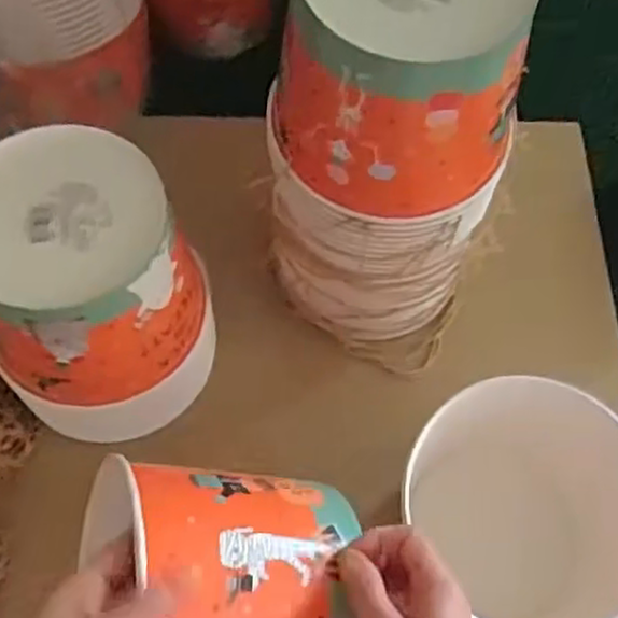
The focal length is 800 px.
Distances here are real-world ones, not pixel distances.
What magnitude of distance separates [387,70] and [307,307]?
0.956ft

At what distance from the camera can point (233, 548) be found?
1.377ft

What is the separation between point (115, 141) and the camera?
50.3 centimetres

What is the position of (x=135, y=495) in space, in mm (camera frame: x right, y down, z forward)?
(-89, 95, 415)

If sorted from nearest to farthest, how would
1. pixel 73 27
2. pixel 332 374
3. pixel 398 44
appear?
pixel 398 44
pixel 73 27
pixel 332 374

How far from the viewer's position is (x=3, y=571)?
0.593 metres

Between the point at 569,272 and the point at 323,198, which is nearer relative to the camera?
the point at 323,198

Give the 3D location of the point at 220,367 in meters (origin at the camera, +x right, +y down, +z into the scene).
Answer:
(-0.074, 0.049, 0.668)

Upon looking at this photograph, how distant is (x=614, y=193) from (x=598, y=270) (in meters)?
0.082

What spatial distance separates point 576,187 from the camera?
754mm

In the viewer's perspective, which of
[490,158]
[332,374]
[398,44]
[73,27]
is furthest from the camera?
[332,374]

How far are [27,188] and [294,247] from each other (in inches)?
7.59

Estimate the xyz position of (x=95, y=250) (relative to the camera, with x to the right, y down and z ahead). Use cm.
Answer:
(-12.8, -3.5, 48.0)

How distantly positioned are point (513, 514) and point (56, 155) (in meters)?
0.386

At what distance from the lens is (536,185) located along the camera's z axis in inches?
29.42

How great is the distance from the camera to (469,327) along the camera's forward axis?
2.280ft

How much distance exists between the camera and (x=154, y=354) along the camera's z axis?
549 millimetres

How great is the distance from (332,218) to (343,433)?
0.222 meters

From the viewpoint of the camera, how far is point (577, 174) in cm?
75.9

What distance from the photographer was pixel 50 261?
0.474 meters

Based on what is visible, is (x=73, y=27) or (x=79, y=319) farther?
(x=73, y=27)

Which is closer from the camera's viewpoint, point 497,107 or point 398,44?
point 398,44
